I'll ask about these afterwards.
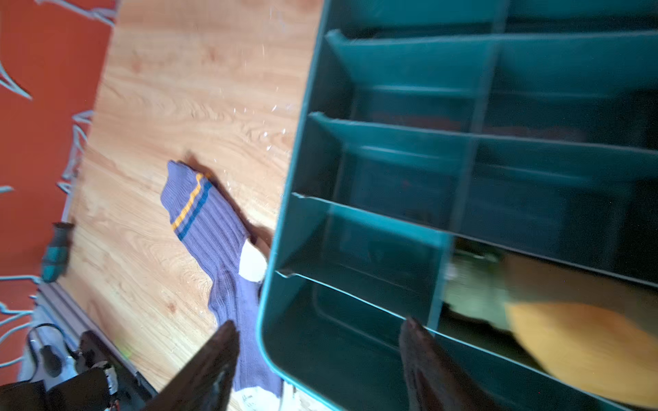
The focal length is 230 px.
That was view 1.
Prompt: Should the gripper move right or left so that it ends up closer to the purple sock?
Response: left

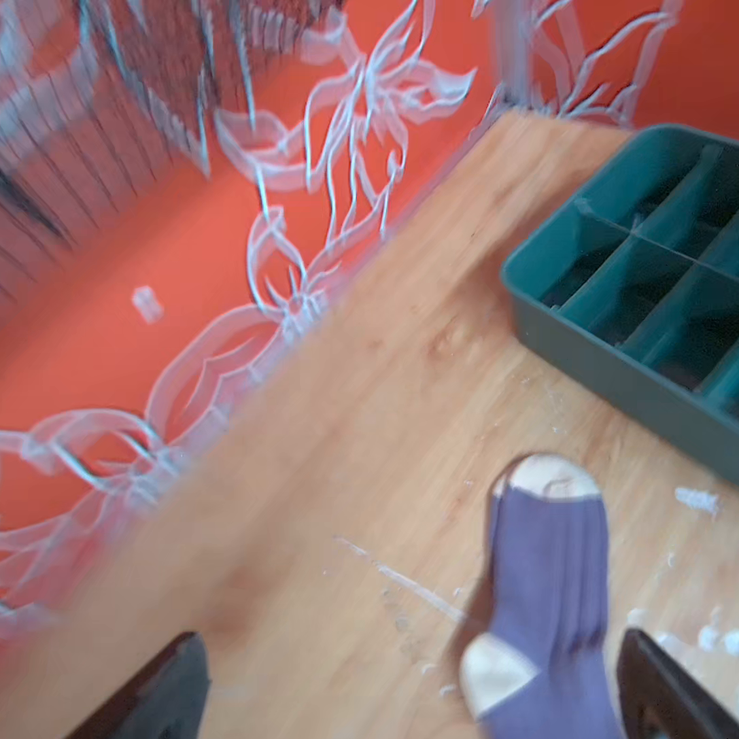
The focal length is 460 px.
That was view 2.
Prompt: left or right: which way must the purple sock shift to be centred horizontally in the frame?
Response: left

